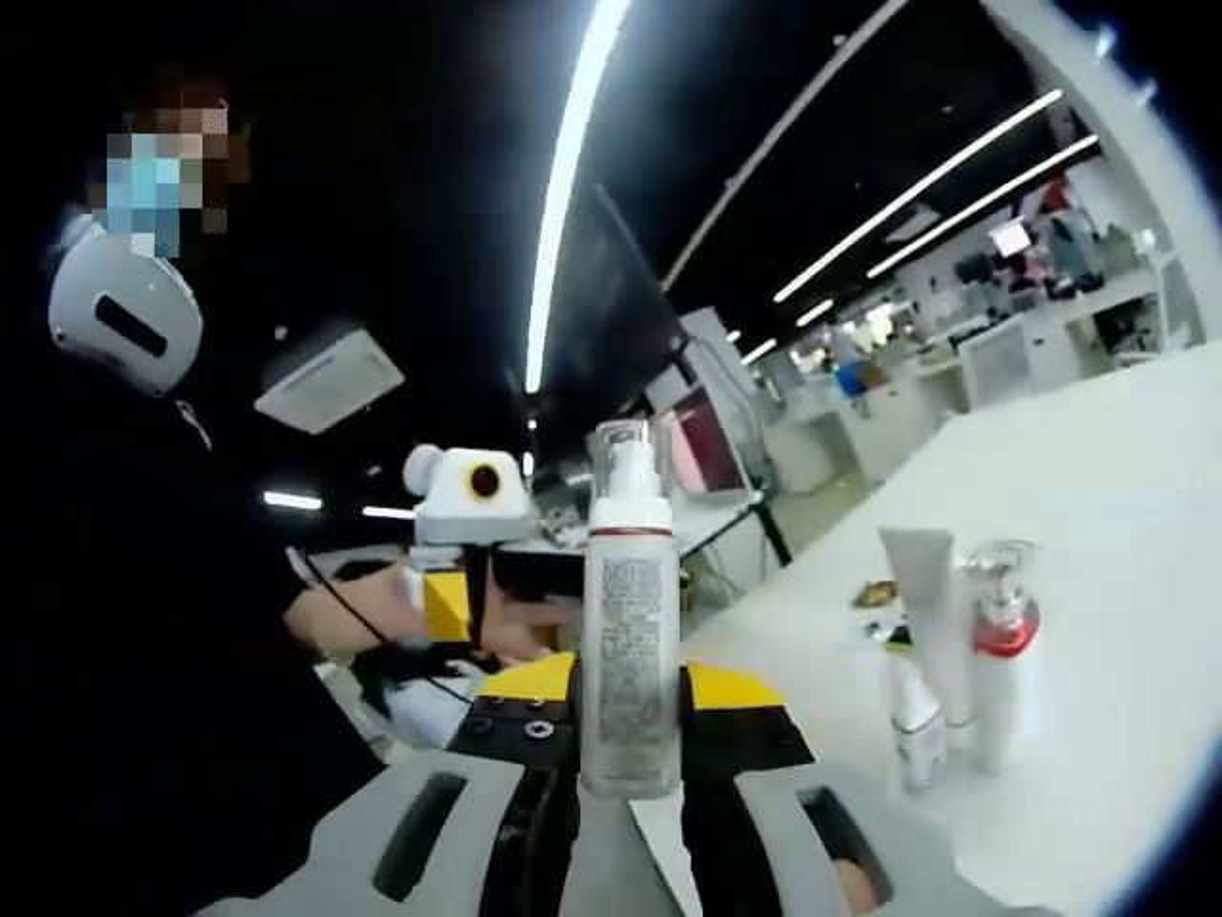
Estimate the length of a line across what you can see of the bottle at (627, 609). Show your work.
True size ~ 2.6 cm
Opposite edges: (585, 609), (678, 609)
Size in pixels = 678 - 585 = 93 px
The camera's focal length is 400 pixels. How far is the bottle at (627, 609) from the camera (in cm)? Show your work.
Depth = focal length * true size / size in pixels = 400 * 2.6 / 93 = 11.2 cm
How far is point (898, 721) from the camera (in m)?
0.24
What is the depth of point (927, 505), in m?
0.57
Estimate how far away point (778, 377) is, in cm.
549.2
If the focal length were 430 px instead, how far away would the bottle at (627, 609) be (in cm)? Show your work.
Depth = focal length * true size / size in pixels = 430 * 2.6 / 93 = 12.0 cm
